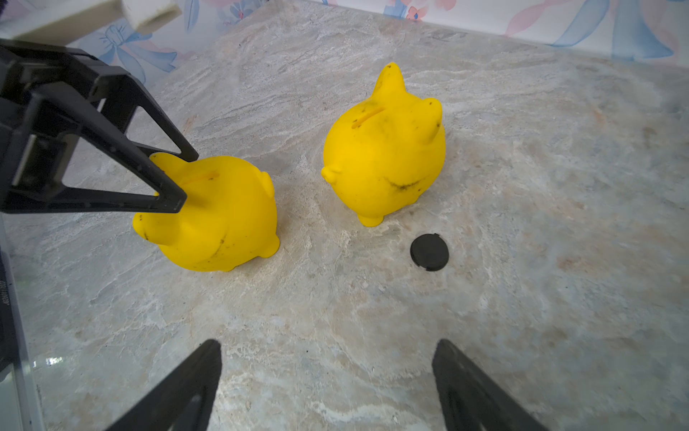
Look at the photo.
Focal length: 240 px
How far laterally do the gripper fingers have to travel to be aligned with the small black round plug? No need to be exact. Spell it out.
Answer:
right by ninety-seven millimetres
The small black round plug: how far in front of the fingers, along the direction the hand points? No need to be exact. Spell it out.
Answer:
one hundred thirty-six millimetres
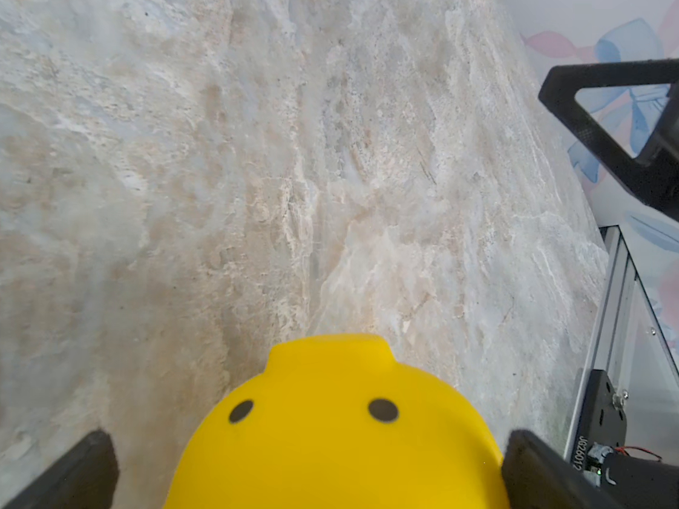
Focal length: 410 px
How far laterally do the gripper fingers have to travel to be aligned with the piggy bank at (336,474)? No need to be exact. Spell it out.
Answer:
right by five millimetres
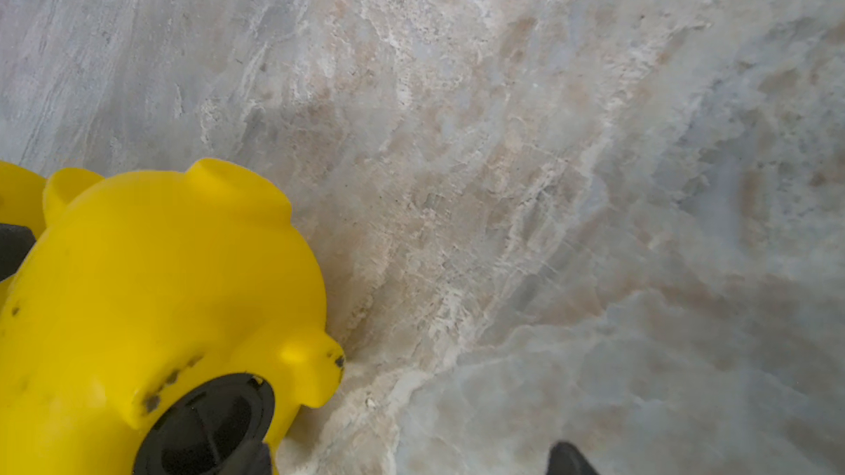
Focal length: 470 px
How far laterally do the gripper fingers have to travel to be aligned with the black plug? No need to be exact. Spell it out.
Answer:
left by sixty-three millimetres
